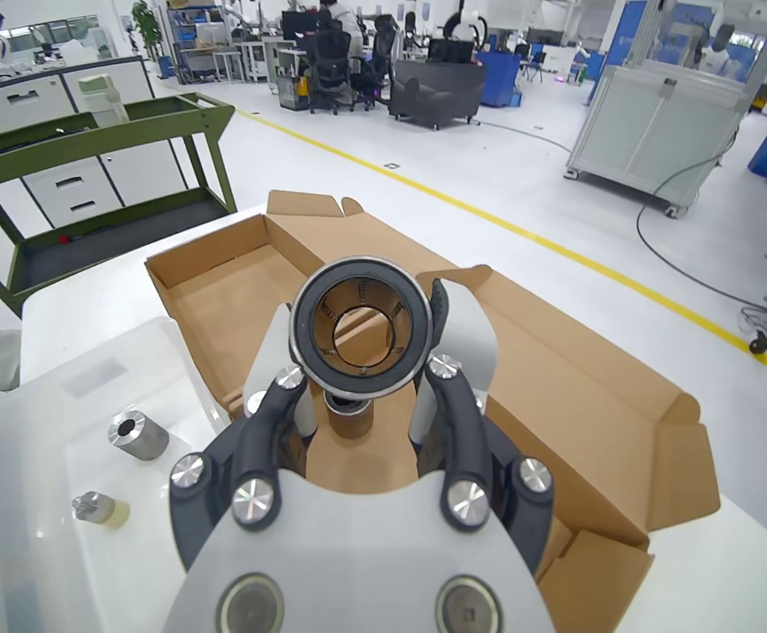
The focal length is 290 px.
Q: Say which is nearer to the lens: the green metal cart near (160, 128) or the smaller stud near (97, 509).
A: the smaller stud
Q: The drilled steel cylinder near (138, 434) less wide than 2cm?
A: no
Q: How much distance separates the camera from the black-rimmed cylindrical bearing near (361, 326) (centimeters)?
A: 35.6cm
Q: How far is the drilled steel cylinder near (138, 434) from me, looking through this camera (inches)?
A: 11.1in
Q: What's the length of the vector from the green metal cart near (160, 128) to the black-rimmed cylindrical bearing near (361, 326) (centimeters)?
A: 77.8cm
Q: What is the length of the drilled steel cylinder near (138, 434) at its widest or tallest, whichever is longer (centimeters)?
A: 6.3cm
